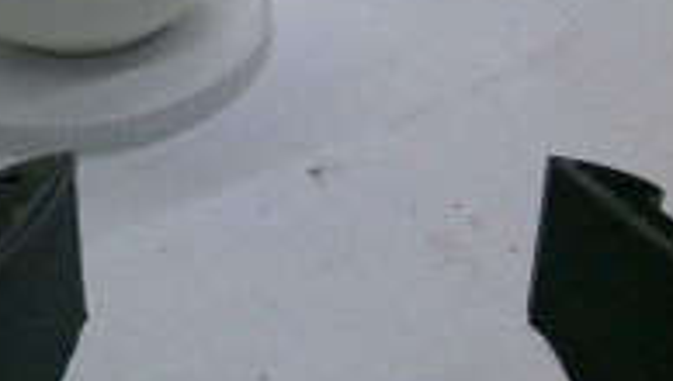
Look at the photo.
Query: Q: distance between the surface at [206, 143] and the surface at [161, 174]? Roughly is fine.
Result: About 2 centimetres.
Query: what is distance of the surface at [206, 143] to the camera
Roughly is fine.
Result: About 29 centimetres.
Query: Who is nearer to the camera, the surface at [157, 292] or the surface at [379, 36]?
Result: The surface at [157, 292].
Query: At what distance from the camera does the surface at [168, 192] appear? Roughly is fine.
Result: About 27 centimetres.
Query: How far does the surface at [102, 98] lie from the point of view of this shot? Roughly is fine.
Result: About 28 centimetres.
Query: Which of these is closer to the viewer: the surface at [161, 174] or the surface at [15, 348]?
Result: The surface at [15, 348].
